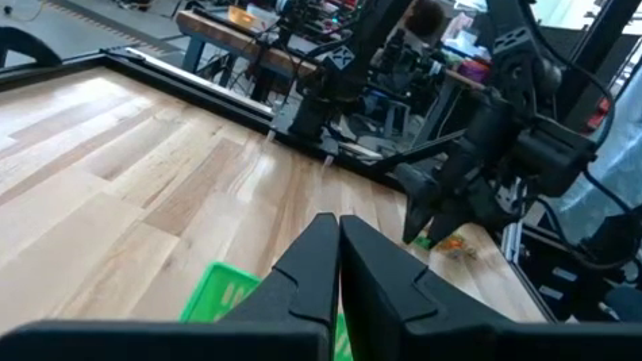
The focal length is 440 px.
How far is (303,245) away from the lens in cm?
8.6

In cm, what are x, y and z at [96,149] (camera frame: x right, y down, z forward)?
(-24.9, -3.4, 47.3)

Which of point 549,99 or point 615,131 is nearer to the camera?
point 549,99

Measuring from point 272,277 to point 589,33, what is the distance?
2.607 ft

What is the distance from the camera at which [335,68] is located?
701 mm

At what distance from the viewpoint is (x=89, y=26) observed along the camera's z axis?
12.698 ft

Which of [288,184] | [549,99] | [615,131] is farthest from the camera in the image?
[615,131]

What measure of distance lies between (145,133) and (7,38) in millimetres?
226

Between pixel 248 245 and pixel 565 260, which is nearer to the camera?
pixel 248 245

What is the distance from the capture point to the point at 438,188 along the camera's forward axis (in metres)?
0.538

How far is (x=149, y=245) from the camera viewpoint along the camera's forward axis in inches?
14.55

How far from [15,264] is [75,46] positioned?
3533 mm

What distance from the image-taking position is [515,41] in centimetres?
51.7

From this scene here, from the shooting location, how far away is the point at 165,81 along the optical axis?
734mm

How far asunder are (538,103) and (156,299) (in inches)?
18.34

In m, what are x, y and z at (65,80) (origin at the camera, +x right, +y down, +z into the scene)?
(-0.363, -0.142, 0.596)

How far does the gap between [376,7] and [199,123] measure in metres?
0.328

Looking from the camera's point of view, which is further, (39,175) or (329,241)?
(39,175)

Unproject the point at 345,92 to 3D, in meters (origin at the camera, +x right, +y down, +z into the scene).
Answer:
(0.039, -0.145, 0.717)

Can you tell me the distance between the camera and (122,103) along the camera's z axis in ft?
2.005

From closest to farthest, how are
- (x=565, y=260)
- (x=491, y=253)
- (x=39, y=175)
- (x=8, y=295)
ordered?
(x=8, y=295) → (x=39, y=175) → (x=491, y=253) → (x=565, y=260)

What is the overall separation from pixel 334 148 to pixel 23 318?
563mm

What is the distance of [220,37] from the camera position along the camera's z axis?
167.5 centimetres
